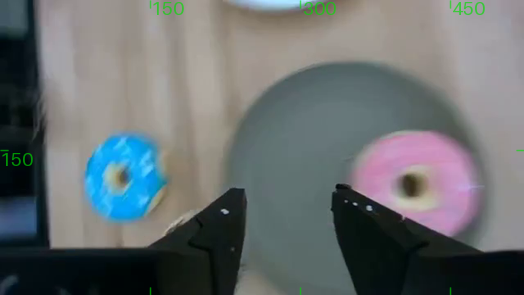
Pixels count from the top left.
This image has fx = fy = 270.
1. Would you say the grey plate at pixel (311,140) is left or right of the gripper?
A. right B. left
A
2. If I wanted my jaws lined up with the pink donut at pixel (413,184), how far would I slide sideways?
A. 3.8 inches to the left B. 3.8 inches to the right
B
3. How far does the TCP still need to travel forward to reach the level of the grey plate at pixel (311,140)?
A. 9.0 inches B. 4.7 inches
B
